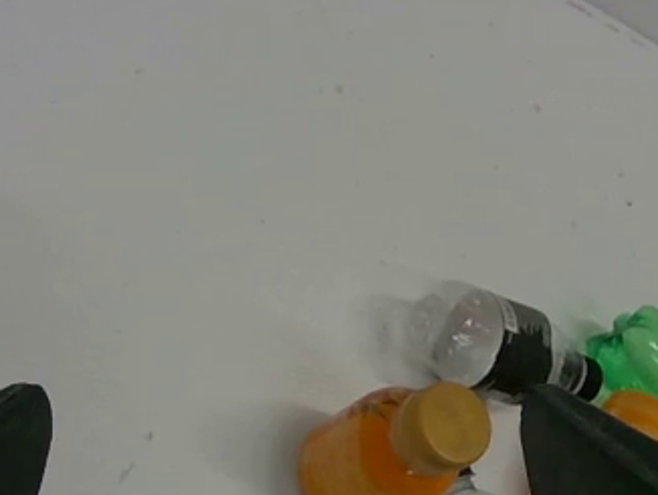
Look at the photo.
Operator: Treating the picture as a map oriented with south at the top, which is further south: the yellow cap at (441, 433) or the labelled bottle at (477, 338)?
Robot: the labelled bottle
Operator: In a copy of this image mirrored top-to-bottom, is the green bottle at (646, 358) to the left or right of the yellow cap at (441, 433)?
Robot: right
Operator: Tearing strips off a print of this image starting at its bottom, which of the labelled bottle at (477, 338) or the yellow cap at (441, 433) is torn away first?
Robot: the yellow cap
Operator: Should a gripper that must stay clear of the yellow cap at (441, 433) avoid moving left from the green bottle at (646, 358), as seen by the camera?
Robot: yes
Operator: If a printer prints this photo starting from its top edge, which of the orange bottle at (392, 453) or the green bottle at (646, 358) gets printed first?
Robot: the green bottle
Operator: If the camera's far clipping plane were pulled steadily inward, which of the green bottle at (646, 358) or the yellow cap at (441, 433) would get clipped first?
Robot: the green bottle
